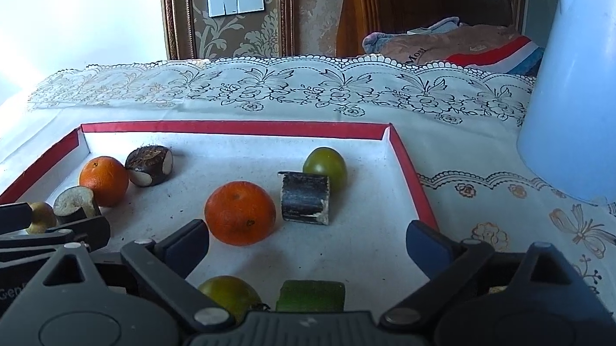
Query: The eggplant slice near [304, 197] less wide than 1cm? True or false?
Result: false
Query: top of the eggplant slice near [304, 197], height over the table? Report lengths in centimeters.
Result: 4cm
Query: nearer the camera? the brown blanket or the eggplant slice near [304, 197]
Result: the eggplant slice
